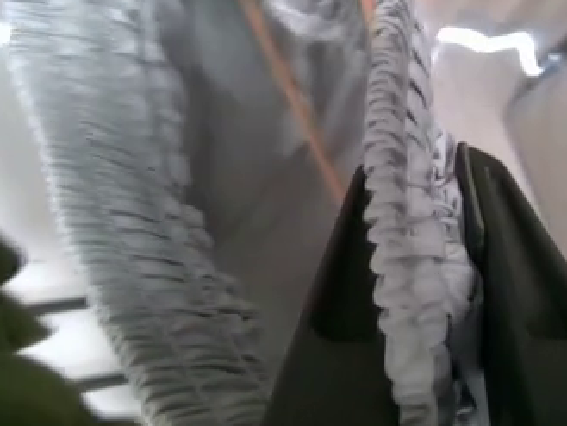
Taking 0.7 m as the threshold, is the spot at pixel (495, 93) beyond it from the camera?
Yes.
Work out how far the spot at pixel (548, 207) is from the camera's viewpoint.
Its depth is about 1.36 m.
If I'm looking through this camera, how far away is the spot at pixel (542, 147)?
The camera is 1.38 m from the spot at pixel (542, 147).
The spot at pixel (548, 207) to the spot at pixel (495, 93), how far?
That's roughly 0.38 m.
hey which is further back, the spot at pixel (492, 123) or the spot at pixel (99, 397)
The spot at pixel (492, 123) lies farther out.
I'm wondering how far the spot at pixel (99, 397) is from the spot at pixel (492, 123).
Straight line: 1.16 m.
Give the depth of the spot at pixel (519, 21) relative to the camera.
It's 1.38 m away.
